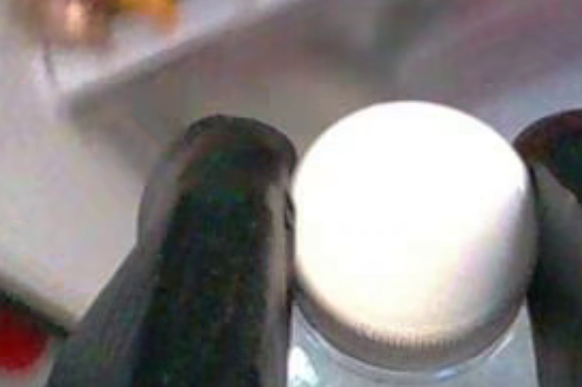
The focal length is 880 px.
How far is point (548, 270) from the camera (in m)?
0.087
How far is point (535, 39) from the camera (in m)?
0.619
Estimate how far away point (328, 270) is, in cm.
8.6
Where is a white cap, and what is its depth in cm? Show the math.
Position in the image: (416, 229)
Opposite edges: (415, 103), (415, 368)
Size in the image = 368 - 103 = 265 px
Real size ≈ 2.7 cm
Depth = focal length · real size / size in the image = 880 · 2.7 / 265 = 9.0 cm
